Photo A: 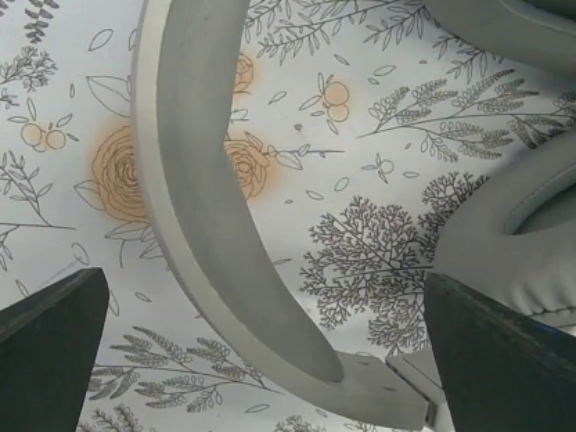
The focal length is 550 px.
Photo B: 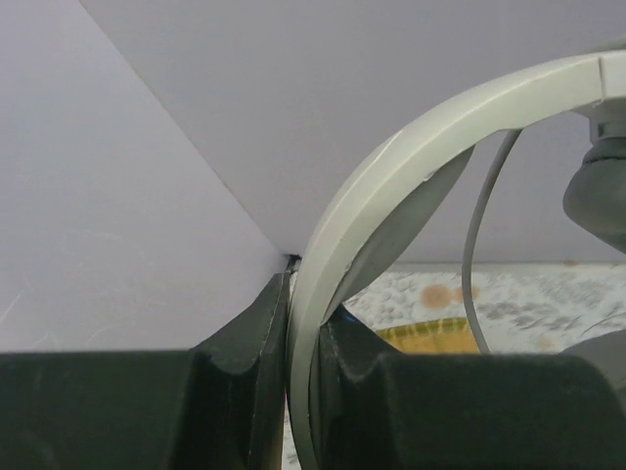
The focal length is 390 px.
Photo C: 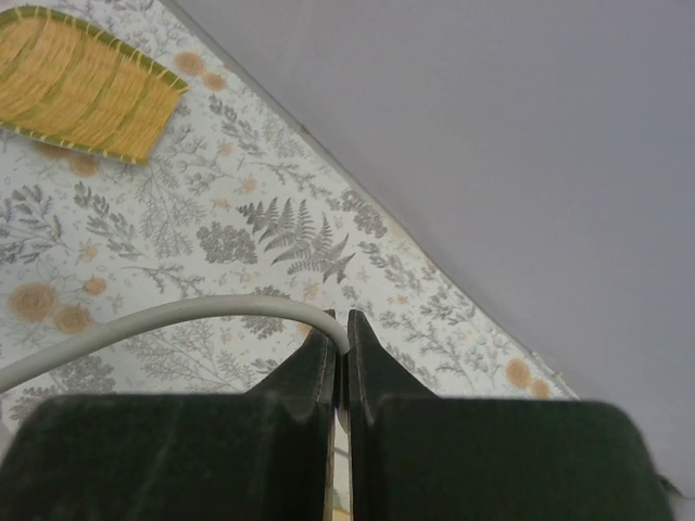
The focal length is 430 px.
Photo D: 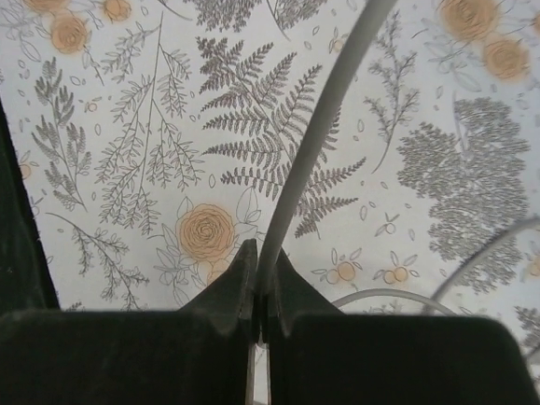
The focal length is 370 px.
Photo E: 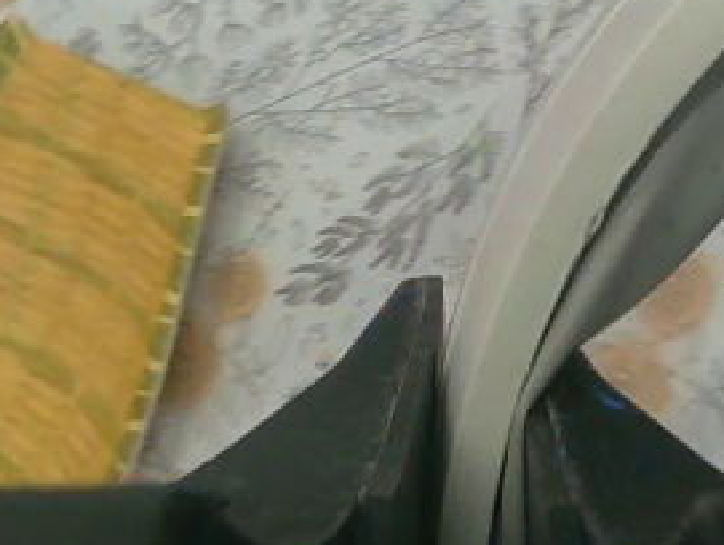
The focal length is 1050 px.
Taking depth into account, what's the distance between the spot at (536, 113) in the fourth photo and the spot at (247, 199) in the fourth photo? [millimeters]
That's roughly 207 millimeters.
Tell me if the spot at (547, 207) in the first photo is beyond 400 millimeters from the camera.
nope
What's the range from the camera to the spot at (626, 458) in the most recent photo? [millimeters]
Around 85 millimeters.
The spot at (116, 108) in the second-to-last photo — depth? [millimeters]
257 millimeters from the camera.
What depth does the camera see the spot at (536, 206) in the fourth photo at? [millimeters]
The camera is 248 millimeters from the spot at (536, 206) in the fourth photo.
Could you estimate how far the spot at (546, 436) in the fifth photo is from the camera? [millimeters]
91 millimeters or so.
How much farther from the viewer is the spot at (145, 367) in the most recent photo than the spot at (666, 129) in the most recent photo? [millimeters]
It's 309 millimeters deeper.
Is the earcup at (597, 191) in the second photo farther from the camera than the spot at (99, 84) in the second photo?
nope
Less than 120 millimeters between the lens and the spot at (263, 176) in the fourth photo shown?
nope
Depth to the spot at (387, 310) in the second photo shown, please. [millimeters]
Around 540 millimeters.
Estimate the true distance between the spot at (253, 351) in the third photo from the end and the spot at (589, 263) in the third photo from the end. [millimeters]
Estimated: 379 millimeters.
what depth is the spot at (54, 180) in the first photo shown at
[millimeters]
The spot at (54, 180) in the first photo shown sits about 229 millimeters away.
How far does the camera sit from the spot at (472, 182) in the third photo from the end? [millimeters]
The camera is 488 millimeters from the spot at (472, 182) in the third photo from the end.
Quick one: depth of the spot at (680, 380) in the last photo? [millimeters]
Somewhere near 345 millimeters.
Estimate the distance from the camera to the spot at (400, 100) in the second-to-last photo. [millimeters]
Looks like 253 millimeters.
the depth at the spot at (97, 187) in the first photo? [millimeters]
Approximately 229 millimeters.
